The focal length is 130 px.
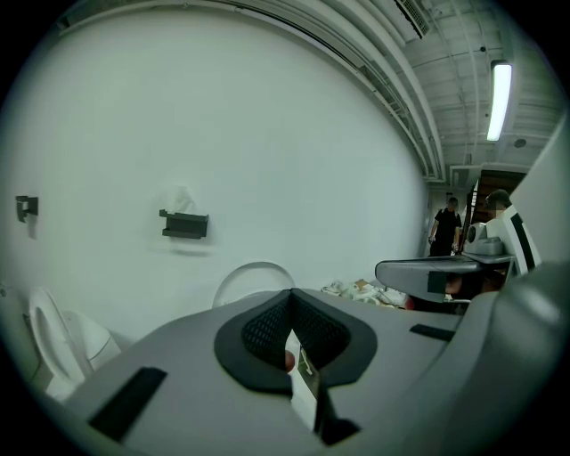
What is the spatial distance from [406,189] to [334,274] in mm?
1662

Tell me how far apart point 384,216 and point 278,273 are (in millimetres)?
1216

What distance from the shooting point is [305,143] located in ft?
2.125

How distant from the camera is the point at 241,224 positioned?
564 mm

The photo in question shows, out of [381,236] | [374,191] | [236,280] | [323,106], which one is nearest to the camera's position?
[236,280]

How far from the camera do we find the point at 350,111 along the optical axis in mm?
787

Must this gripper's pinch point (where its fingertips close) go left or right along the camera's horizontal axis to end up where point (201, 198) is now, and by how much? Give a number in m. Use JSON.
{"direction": "left", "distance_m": 0.342}

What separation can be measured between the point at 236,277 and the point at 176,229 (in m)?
0.283

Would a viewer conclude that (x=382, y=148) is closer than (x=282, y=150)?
No

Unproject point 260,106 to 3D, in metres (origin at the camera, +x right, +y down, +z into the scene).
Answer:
(-0.124, -0.570, 0.509)

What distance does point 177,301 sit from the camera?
1.518 feet

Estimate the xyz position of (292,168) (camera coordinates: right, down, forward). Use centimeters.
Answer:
(2.9, -28.5, 63.5)

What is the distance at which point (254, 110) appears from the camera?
0.501 metres

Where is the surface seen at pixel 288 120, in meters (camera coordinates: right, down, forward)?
(0.007, -0.539, 0.584)

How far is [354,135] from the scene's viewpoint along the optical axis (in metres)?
0.824

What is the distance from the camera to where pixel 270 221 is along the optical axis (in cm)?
62.2

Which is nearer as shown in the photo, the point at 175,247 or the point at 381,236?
the point at 175,247

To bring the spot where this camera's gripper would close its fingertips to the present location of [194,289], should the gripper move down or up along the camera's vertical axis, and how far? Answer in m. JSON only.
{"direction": "down", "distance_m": 0.225}

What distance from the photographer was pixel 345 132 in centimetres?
77.7

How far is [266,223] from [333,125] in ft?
2.482

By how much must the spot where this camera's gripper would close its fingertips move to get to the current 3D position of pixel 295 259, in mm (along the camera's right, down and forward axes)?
(38, 129, 608)

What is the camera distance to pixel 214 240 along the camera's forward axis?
51.8cm

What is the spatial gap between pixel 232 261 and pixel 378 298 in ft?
3.339

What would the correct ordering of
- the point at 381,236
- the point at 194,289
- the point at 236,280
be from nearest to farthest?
the point at 236,280
the point at 194,289
the point at 381,236

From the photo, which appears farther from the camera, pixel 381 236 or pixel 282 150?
pixel 381 236

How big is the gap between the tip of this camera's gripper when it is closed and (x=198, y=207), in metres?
0.523

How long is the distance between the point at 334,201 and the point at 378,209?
0.615 meters
